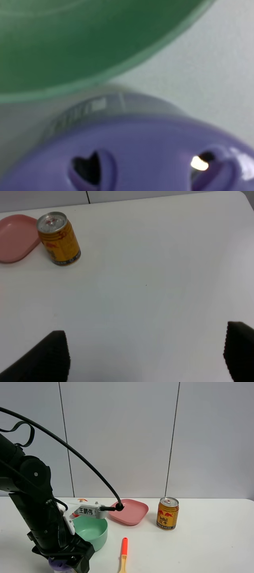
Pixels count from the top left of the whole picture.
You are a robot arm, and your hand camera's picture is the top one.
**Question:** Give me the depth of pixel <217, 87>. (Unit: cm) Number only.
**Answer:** 12.6

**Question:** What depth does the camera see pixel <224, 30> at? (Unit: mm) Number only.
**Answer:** 123

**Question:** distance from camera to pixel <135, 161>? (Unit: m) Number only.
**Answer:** 0.071

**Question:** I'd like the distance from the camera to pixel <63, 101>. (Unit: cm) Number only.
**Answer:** 12.1

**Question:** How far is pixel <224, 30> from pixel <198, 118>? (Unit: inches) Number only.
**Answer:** 1.2

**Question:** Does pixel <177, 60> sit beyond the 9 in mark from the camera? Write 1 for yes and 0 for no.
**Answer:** 0

